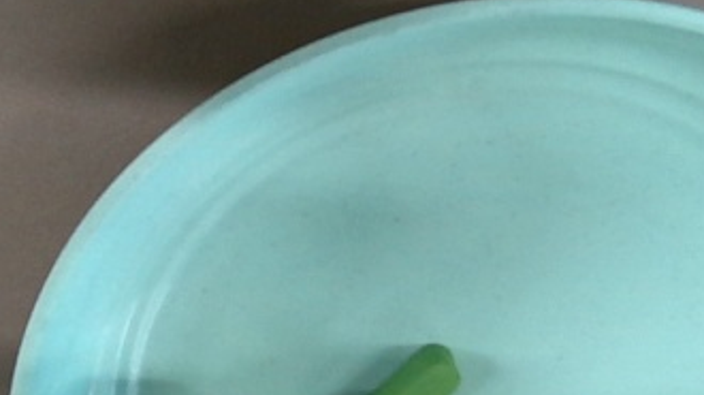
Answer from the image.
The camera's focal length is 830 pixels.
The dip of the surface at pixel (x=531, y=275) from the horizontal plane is 1°.
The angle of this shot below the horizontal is 71°.
